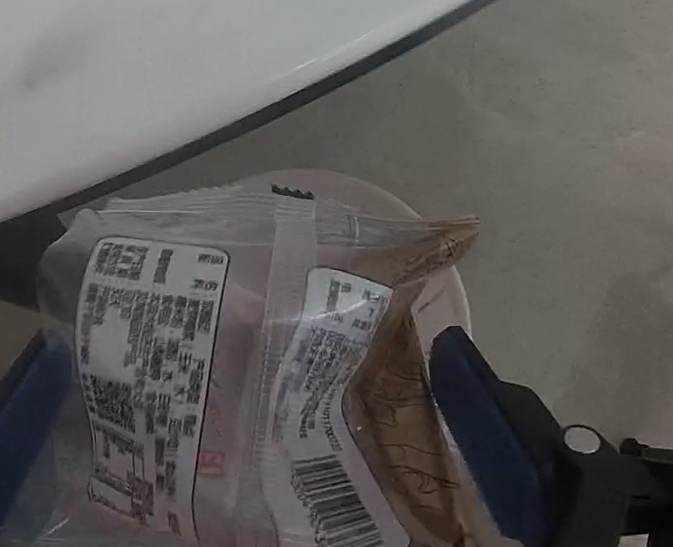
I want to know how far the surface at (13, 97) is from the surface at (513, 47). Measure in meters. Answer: approx 1.004 metres
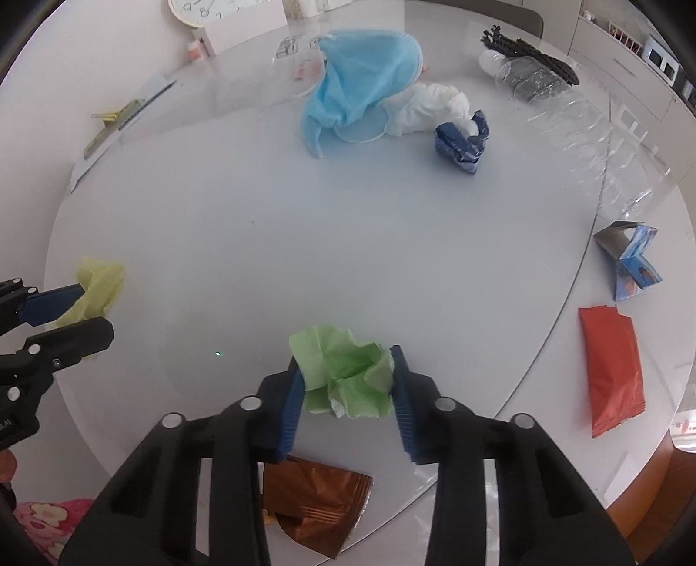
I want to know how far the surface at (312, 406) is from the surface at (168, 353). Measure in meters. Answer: approx 0.103 metres
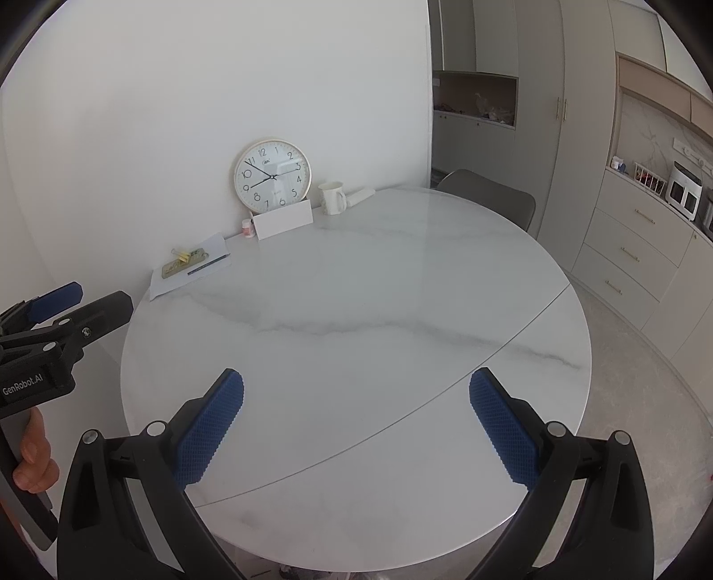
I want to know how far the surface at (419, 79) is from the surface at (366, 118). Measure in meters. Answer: approx 0.311 metres
